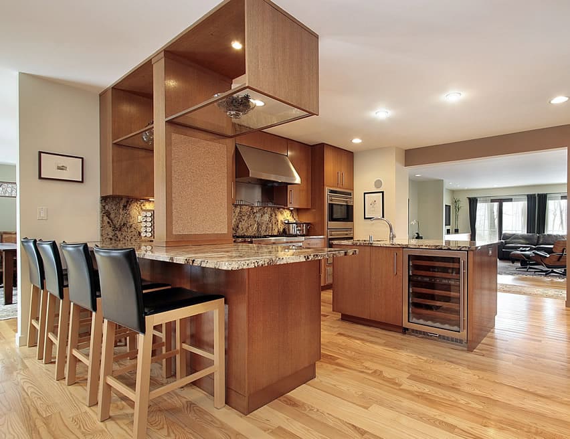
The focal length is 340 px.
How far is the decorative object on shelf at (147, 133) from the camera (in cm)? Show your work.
Edge pixels: (152, 120), (152, 144)
Physical size ≈ 23.2 cm
Size in the image = 144 - 120 = 24 px
Depth = focal length · physical size / size in the image = 340 · 23.2 / 24 = 328.7 cm
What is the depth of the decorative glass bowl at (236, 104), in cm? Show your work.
Edge pixels: (225, 113), (250, 96)
Physical size ≈ 21.5 cm
Size in the image = √((250 - 225)² + (113 - 96)²) = 30 px
Depth = focal length · physical size / size in the image = 340 · 21.5 / 30 = 243.7 cm
